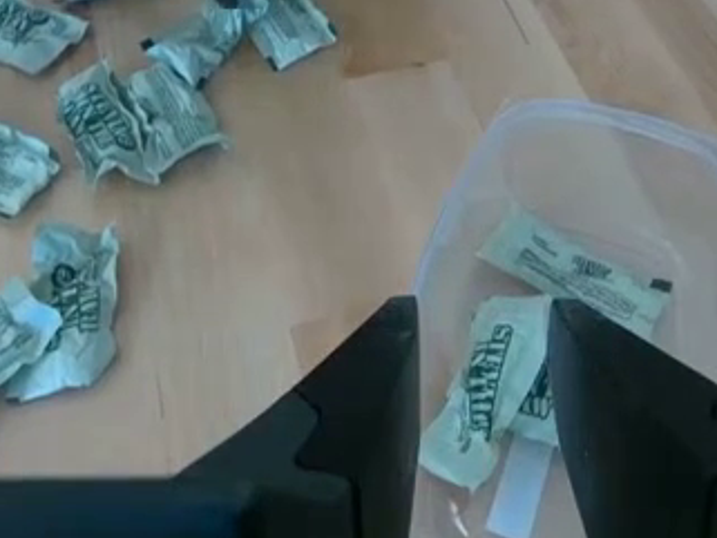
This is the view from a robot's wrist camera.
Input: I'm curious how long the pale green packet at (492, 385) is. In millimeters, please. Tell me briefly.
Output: End to end, the pale green packet at (492, 385) spans about 55 millimeters.
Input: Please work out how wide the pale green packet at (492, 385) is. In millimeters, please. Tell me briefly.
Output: To fit around the pale green packet at (492, 385), the fingers should spread 18 millimeters.
